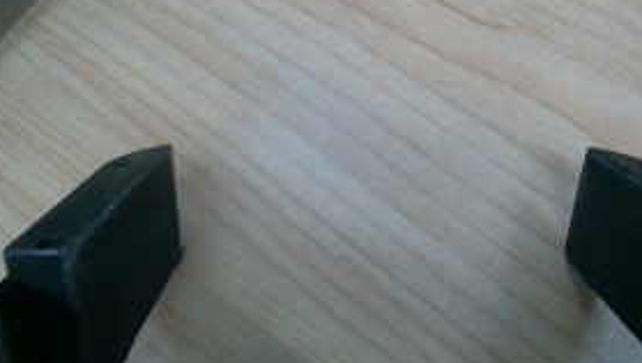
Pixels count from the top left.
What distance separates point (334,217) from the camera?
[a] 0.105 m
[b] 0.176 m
a

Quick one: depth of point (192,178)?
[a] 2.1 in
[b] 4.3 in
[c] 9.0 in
b

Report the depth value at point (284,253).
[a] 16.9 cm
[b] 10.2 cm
b

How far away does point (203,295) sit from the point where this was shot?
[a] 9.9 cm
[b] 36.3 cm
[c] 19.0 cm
a

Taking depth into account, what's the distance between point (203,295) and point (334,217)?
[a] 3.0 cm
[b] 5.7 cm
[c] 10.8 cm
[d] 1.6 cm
a

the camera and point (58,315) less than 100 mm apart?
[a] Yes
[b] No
a

